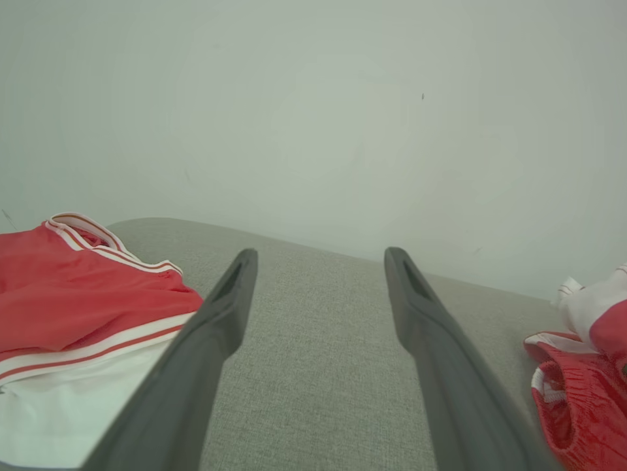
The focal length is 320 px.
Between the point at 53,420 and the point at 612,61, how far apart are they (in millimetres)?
791

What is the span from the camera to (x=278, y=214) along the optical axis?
0.639 m

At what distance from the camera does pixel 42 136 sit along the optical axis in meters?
0.658

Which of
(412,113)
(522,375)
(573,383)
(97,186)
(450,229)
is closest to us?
(573,383)

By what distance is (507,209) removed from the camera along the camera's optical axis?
0.572m

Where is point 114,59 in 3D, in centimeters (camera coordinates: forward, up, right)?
(58.6, 32.0, -36.0)

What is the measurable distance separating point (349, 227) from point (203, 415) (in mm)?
569

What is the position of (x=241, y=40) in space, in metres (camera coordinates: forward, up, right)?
(0.547, 0.326, -0.120)

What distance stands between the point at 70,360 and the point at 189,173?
470mm

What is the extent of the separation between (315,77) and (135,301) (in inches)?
18.05

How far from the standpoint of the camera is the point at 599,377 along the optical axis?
9.33 inches

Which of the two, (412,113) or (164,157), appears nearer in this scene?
(412,113)

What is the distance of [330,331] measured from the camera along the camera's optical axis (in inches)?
11.95

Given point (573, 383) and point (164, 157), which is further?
point (164, 157)

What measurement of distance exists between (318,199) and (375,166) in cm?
12.2

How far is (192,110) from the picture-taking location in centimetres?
59.6

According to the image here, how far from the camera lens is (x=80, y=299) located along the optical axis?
24.3 centimetres

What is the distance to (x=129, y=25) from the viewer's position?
0.563 metres

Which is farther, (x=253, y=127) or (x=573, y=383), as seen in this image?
(x=253, y=127)

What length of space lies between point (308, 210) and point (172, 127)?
11.85 inches

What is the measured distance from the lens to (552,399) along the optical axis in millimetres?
249

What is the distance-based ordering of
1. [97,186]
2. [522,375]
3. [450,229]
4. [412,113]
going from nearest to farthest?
[522,375] → [412,113] → [450,229] → [97,186]

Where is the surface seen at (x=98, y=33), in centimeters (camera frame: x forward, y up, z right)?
(57.5, 36.2, -38.2)
